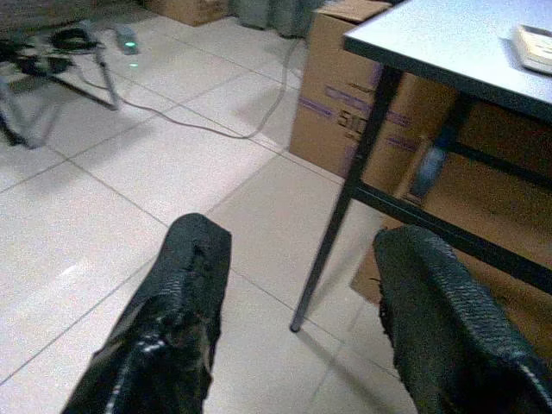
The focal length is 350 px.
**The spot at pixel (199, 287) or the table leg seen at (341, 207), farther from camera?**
table leg seen at (341, 207)

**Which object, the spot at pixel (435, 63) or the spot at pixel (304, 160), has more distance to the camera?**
spot at pixel (304, 160)

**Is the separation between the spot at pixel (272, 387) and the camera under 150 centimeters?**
yes

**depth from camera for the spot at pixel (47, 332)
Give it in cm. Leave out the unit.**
82.0

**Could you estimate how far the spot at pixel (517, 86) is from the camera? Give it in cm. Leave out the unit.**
35.5

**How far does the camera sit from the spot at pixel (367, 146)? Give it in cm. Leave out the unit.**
52.6

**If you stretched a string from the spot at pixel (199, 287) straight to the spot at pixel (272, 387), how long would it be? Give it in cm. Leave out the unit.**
83.6

